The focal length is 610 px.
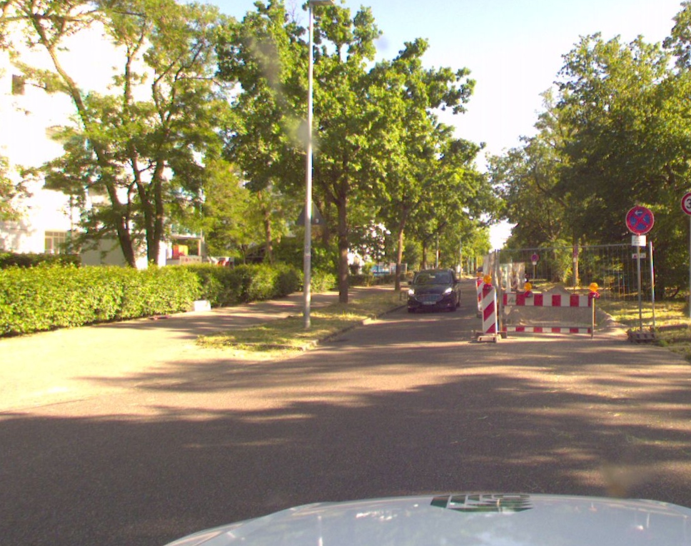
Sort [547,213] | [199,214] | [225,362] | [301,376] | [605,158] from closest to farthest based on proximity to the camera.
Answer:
[301,376], [225,362], [605,158], [199,214], [547,213]

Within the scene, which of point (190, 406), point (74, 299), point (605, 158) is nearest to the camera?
point (190, 406)

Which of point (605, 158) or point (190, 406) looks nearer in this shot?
point (190, 406)

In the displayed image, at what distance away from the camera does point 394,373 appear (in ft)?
30.3

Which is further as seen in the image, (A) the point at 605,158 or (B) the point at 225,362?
(A) the point at 605,158

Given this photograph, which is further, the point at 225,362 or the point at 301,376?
the point at 225,362

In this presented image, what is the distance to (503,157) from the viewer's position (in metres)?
48.8

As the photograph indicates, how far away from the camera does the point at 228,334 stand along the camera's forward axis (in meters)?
15.1

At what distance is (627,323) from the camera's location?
14568 mm

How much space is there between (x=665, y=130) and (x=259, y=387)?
1583 cm

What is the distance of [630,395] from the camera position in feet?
22.0

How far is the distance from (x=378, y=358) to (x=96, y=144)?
16841 mm

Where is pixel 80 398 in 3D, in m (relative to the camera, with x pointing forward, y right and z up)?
(8.99, -3.35, -1.64)

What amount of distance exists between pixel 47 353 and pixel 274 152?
960cm

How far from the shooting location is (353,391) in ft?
26.4

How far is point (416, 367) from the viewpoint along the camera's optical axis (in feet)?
31.9

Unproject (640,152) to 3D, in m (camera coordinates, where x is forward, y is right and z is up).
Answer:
(18.40, 9.73, 3.92)

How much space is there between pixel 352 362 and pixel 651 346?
19.3ft

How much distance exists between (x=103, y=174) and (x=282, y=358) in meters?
15.9

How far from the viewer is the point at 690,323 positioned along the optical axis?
12674 mm

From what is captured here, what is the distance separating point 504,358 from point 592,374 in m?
1.94

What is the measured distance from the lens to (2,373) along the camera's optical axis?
1109 centimetres

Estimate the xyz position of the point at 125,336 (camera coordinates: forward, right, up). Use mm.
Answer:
(15470, -4850, -1443)
